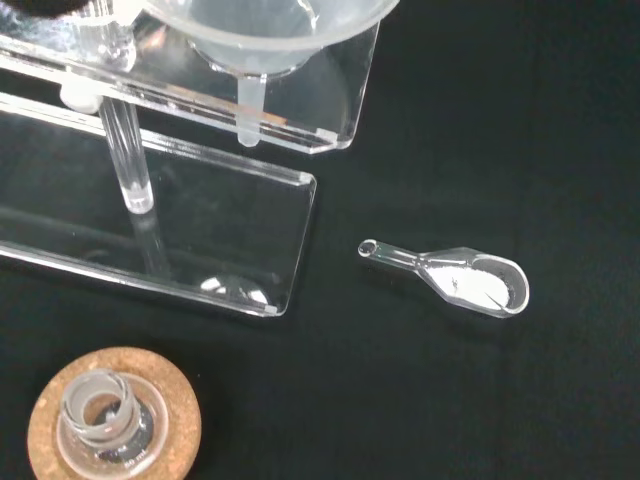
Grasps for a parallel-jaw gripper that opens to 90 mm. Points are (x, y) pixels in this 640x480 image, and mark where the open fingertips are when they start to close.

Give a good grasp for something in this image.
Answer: [[460, 316], [466, 232]]

